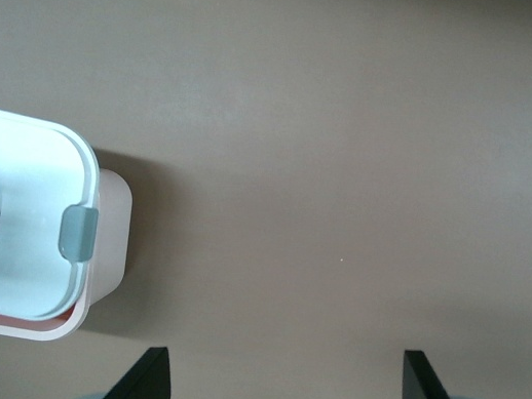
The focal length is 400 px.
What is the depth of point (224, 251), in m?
0.612
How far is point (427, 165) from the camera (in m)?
0.585
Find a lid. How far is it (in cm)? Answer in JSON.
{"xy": [41, 167], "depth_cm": 45.7}
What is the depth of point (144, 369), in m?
0.131
